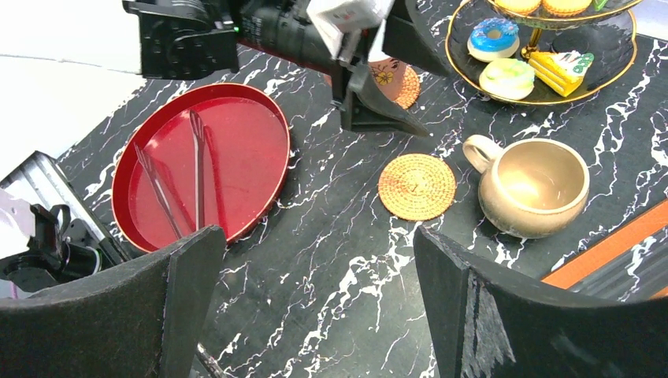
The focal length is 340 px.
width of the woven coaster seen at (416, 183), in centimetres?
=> Approx. 9.8 cm.
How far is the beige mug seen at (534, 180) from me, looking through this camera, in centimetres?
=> Approx. 40.4 cm.
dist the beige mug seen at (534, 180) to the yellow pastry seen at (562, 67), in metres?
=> Approx. 0.162 m.
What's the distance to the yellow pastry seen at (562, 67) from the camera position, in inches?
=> Approx. 17.2 in.
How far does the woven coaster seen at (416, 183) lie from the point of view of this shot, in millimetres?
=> Approx. 452 mm.
